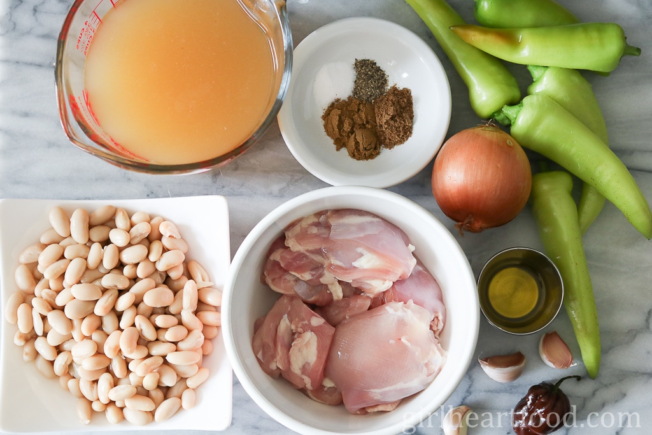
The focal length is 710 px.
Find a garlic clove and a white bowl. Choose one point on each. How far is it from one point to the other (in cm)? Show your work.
Garlic clove: pixel (503, 366), depth: about 54.8 cm
White bowl: pixel (399, 72), depth: about 57.2 cm
Gap in the image plane: about 24.6 cm
Depth gap = 57.2 - 54.8 = 2.4 cm
Distance = sqrt(gap in the image plane^2 + depth gap^2) = sqrt(24.6^2 + 2.4^2) = 24.7 cm
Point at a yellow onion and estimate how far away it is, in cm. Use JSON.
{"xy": [481, 179], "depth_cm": 51.0}
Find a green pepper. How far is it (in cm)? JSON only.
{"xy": [567, 256], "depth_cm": 54.5}
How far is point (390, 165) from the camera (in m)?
0.56
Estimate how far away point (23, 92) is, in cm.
57.6
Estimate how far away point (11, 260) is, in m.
0.52
